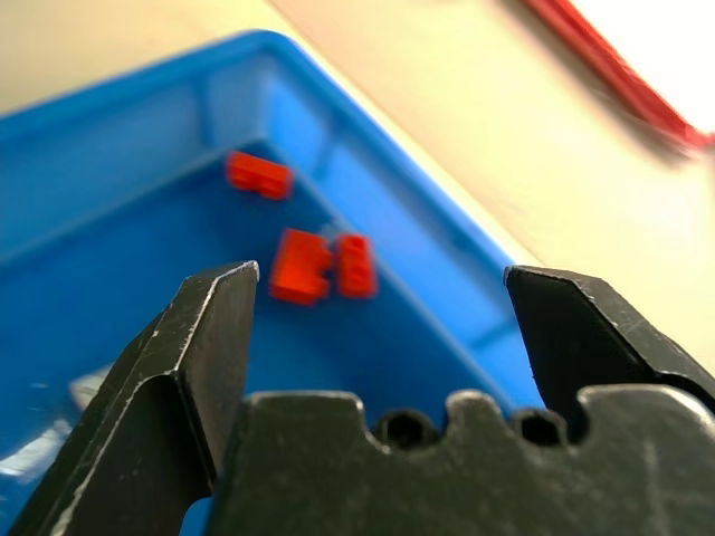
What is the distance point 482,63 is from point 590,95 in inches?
3.59

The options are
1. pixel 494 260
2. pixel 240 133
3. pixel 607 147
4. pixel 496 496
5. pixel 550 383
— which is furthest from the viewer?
pixel 607 147

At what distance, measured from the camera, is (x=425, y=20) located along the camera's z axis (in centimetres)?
34.2

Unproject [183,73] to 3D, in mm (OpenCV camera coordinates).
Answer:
(-70, -81, 182)

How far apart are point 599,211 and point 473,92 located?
12.2 centimetres

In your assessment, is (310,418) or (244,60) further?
(244,60)

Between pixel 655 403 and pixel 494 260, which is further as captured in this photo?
pixel 494 260

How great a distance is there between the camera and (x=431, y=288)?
20.9 cm

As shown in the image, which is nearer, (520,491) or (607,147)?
(520,491)

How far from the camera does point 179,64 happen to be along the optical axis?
0.597ft

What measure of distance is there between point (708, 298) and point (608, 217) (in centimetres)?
8.2

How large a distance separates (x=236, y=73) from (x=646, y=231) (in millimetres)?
280

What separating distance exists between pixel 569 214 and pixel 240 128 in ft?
0.699

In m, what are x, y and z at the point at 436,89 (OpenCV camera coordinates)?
(0.060, -0.125, 0.311)

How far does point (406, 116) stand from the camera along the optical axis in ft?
0.961

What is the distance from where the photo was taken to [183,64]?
18.3cm

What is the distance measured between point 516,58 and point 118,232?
1.032 ft

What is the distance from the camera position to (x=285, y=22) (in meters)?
0.304

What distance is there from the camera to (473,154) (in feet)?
0.958

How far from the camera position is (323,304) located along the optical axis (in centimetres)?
21.1

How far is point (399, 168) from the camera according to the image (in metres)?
0.187

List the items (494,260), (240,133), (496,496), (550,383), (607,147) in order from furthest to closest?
1. (607,147)
2. (240,133)
3. (494,260)
4. (550,383)
5. (496,496)

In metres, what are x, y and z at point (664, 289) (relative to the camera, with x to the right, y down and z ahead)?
(0.201, 0.015, 0.281)
